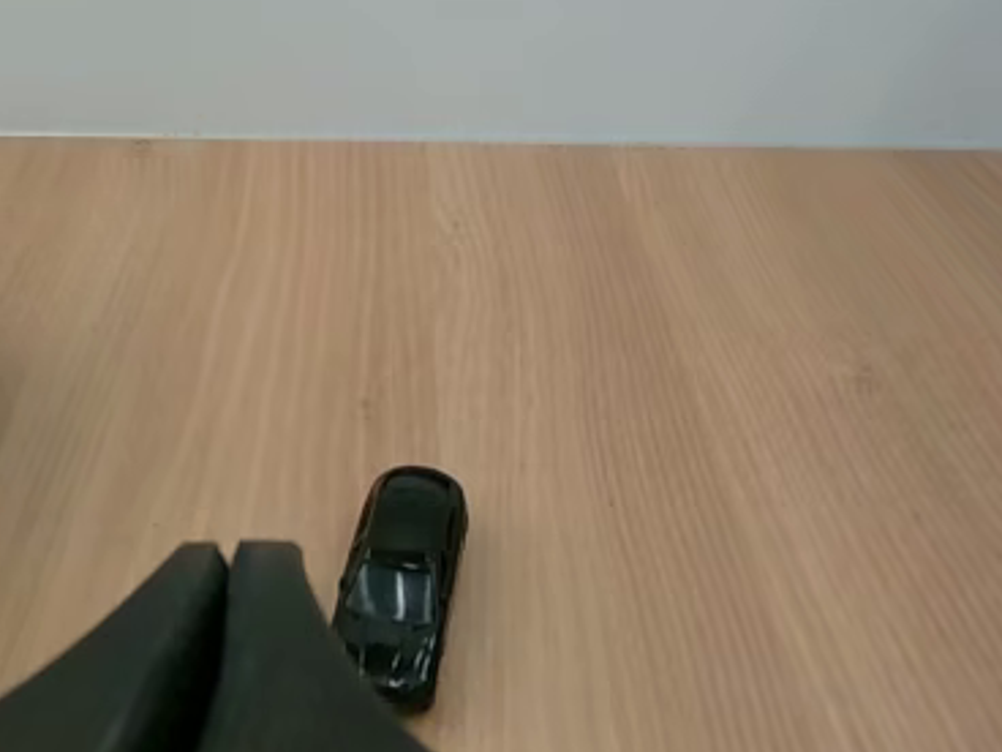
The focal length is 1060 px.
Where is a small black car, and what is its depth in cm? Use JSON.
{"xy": [398, 576], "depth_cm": 25.4}
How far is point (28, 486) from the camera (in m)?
0.305
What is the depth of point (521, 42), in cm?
45.7
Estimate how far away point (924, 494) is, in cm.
30.2
